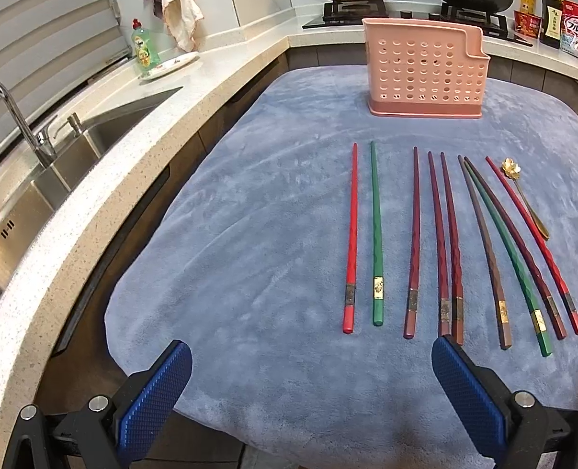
| point (x=336, y=381) camera range | 18.3 centimeters. |
| spatial distance point (x=465, y=145) to the small gold flower-bowled spoon located at (x=524, y=196) | 11.1 centimeters. |
| point (x=103, y=159) distance from point (x=196, y=197) | 19.3 centimeters. |
